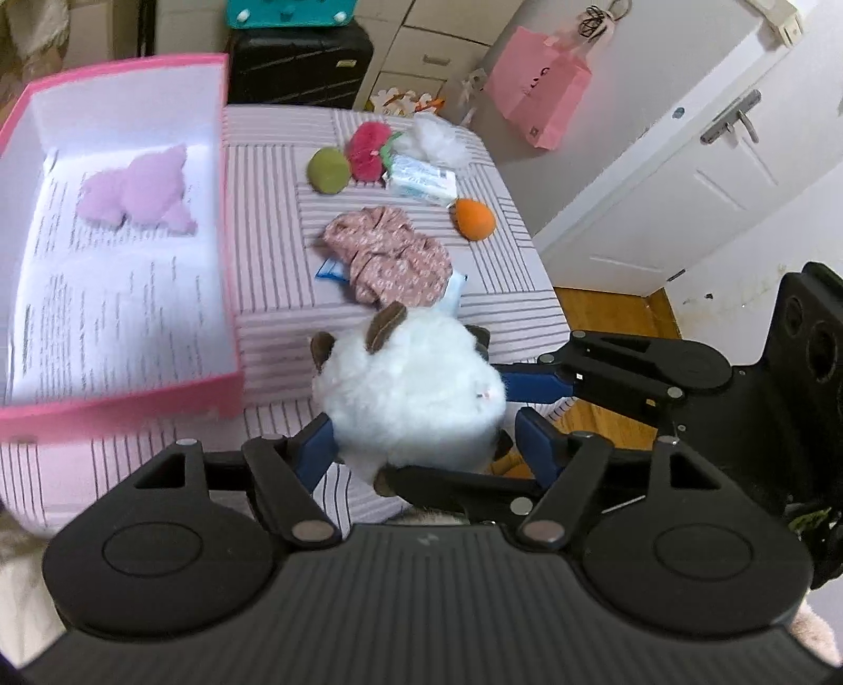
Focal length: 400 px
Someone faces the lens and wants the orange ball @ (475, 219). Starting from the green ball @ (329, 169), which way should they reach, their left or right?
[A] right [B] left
[B]
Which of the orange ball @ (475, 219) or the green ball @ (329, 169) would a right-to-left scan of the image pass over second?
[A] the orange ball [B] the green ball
[B]
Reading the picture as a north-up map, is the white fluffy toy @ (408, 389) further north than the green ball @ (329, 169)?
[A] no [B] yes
[A]
